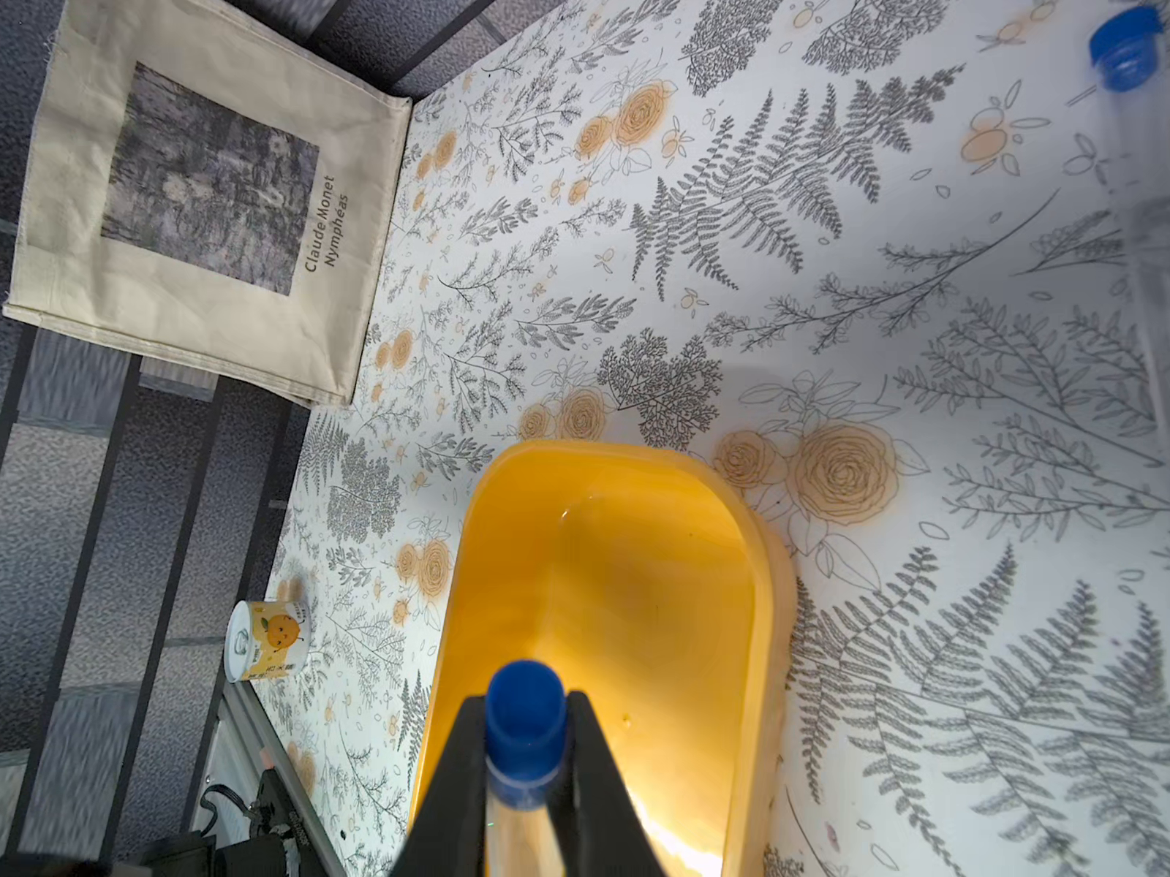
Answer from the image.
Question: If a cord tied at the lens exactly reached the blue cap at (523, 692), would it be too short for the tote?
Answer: yes

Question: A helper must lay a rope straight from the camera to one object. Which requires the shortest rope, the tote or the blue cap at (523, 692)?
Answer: the blue cap

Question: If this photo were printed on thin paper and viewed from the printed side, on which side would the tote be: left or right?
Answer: left

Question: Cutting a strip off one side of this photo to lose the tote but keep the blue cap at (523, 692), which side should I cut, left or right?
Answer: left

